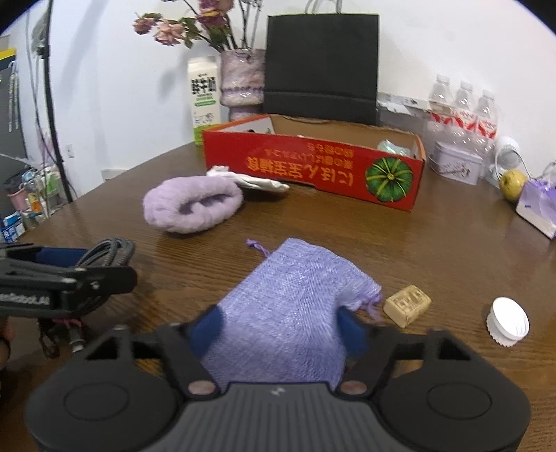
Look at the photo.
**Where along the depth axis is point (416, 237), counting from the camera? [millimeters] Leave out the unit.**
249

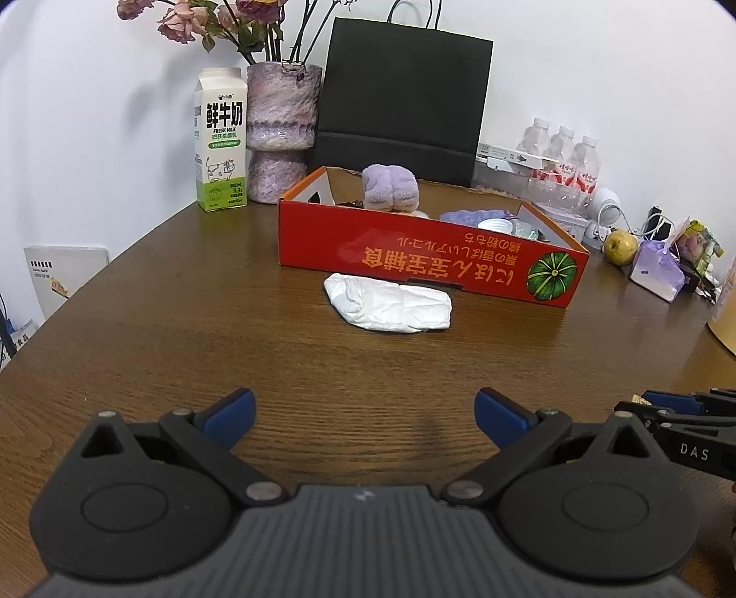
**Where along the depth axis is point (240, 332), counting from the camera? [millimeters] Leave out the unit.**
248

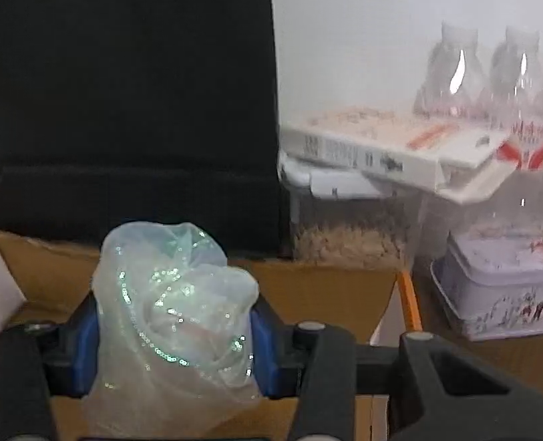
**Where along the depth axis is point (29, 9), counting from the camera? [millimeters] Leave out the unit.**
299

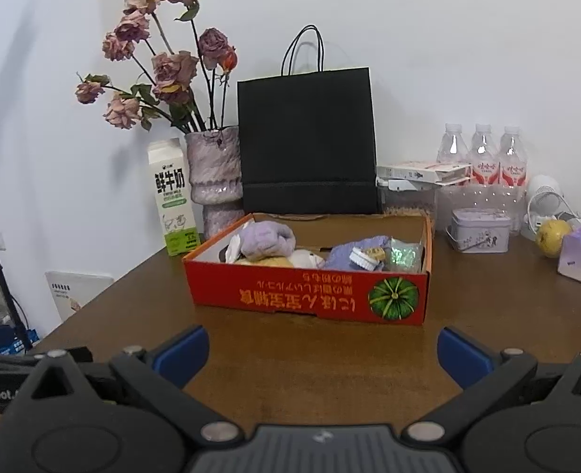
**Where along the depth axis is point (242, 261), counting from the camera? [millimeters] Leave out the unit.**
489

